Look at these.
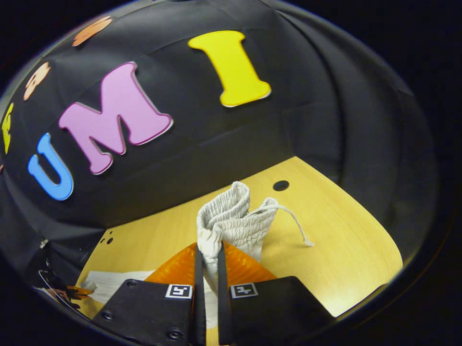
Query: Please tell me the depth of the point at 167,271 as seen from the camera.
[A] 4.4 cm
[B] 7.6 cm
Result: B
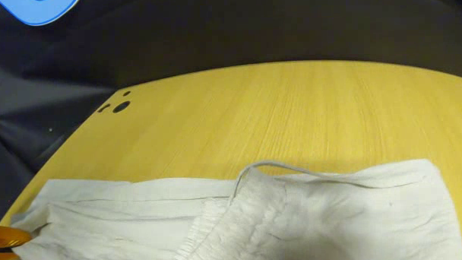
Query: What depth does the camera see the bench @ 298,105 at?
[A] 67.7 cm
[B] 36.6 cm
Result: B
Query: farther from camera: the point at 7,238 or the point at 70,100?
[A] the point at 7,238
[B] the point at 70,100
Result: B
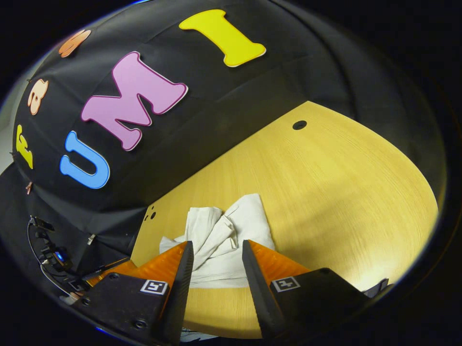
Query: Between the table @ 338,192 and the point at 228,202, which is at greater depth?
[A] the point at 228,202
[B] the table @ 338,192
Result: A
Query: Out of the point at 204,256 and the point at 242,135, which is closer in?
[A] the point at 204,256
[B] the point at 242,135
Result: A
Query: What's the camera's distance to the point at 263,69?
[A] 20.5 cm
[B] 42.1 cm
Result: B
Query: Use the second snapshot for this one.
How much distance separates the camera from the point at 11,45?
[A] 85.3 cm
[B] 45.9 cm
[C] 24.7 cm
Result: B
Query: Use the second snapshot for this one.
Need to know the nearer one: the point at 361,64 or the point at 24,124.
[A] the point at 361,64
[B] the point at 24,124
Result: A
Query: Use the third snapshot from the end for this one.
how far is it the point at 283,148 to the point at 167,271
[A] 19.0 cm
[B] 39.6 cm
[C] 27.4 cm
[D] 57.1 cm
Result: D
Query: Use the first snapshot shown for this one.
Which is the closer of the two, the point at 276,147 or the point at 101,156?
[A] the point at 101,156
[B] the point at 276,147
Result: A
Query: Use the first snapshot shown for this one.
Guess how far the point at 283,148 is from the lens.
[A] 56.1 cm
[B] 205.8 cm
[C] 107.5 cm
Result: A
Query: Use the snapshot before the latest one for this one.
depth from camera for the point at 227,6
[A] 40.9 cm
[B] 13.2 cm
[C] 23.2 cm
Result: A
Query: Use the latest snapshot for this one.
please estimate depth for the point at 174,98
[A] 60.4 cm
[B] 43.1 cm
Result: B
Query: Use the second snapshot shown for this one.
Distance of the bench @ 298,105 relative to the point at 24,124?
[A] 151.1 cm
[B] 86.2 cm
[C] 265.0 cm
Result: B
